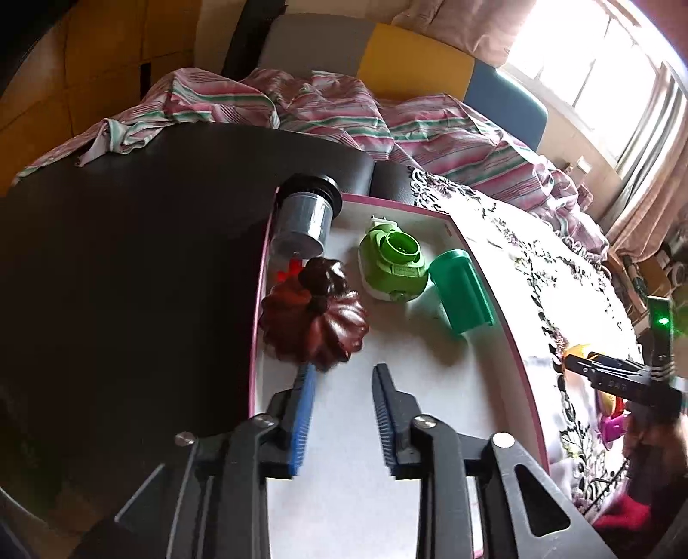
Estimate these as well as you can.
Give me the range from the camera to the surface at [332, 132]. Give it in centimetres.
roughly 46.0 centimeters
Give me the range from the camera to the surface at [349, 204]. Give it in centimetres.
roughly 24.1 centimeters
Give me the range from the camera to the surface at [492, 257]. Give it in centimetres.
roughly 30.9 centimeters
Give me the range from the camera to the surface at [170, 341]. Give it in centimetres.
roughly 15.3 centimeters
